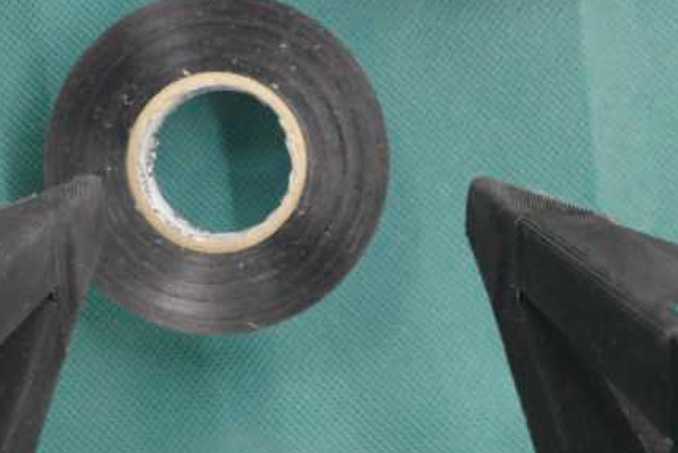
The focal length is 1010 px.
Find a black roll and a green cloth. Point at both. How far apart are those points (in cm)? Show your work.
Black roll: pixel (232, 35), depth: about 20.5 cm
Green cloth: pixel (599, 70), depth: about 22.0 cm
Gap across the image: about 8.0 cm
Depth gap = 22.0 - 20.5 = 1.5 cm
Straight-line distance = sqrt(gap across the image^2 + depth gap^2) = sqrt(8.0^2 + 1.5^2) = 8.1 cm
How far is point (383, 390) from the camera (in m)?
0.222
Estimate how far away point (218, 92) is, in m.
0.223
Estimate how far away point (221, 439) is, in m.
0.223
